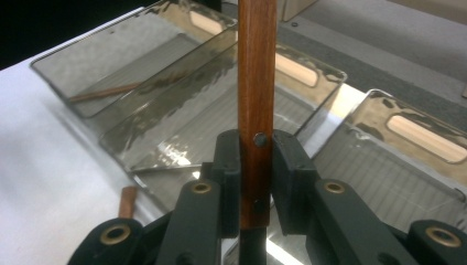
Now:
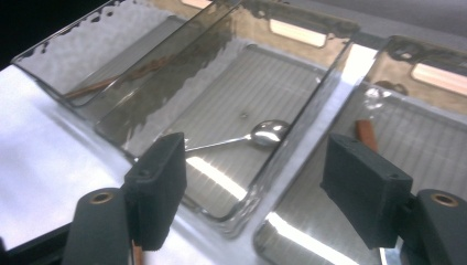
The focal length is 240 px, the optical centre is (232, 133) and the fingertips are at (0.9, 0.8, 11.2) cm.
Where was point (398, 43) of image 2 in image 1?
[378, 97]
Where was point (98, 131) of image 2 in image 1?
[101, 144]
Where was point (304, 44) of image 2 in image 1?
[298, 82]
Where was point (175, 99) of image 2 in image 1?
[174, 118]
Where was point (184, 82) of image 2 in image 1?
[185, 102]
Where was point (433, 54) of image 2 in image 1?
[405, 112]
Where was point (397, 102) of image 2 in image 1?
[373, 146]
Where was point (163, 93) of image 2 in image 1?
[164, 111]
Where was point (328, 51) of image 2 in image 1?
[318, 91]
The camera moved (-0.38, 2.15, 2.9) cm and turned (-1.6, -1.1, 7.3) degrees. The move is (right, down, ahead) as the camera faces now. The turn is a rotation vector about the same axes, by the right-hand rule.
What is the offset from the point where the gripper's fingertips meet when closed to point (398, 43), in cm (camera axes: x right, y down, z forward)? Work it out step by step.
In image 1: (378, 97)
Lens distortion: small
Without the rotation = (378, 97) rotated by (1.6, 1.1, -7.3) degrees = (379, 71)
Disparity in y = 71 - 43 = 28 px
Pixels from centre = 71 - 133 = -62 px
Depth = (focal length * move down - pixels from centre * move ahead) / disparity = (240 * 2.15 - (-62) * 2.9) / 28 = (516 - (-179.8)) / 28 = 695.8 / 28 = 24.8 cm
Right of the camera ≈ 17.3 cm
Down from the camera ≈ -9.4 cm
Offset = (right, down, depth) - fingertips = (17.3, -9.4, 24.8) - (0.9, 0.8, 11.2) = (16.4, -10.2, 13.6) cm
Between the fingers? no
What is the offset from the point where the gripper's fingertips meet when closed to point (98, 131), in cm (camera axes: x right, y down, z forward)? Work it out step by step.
In image 1: (101, 144)
Lens distortion: small
Without the rotation = (101, 144) rotated by (1.6, 1.1, -7.3) degrees = (109, 153)
Disparity in y = 153 - 131 = 22 px
Pixels from centre = 153 - 133 = 20 px
Depth = (focal length * move down - pixels from centre * move ahead) / disparity = (240 * 2.15 - 20 * 2.9) / 22 = (516 - 58) / 22 = 458 / 22 = 20.8 cm
Right of the camera = (x - centre x) * depth / focal length = (98 - 232) * 20.8 / 240 = -11.6 cm
Down from the camera = (y - centre y) * depth / focal length = (131 - 133) * 20.8 / 240 = -0.2 cm
Offset = (right, down, depth) - fingertips = (-11.6, -0.2, 20.8) - (0.9, 0.8, 11.2) = (-12.5, -1.0, 9.6) cm
Between the fingers? no
